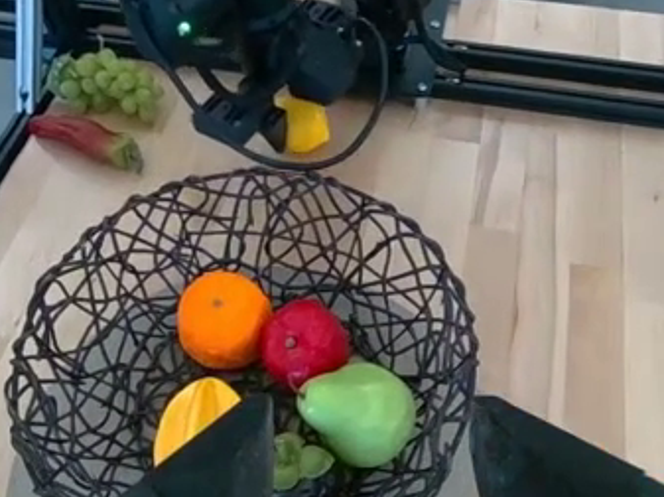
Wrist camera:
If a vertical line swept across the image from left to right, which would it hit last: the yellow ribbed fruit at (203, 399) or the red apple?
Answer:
the red apple
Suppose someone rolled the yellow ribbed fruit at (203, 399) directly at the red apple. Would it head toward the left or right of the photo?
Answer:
right
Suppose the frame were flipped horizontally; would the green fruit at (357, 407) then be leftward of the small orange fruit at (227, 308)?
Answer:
yes
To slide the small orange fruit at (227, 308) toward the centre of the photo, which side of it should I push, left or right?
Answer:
left
